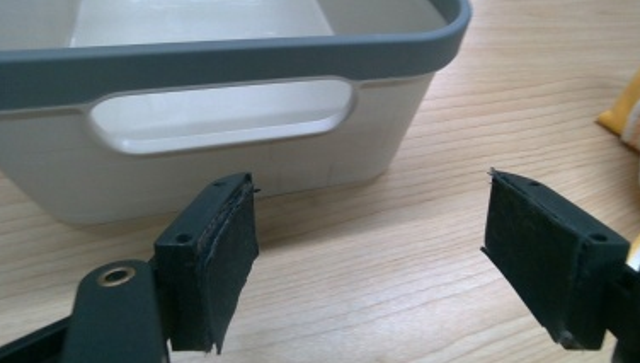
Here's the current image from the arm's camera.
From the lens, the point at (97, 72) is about 10.6 centimetres away.
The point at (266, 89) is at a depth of 23.4 centimetres.
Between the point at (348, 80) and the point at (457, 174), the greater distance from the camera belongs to the point at (457, 174).
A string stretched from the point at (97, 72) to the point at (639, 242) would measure 24.4 centimetres.
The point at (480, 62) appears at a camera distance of 26.8 centimetres.
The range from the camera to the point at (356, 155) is 17.3 centimetres.
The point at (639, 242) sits 17.9 centimetres from the camera.
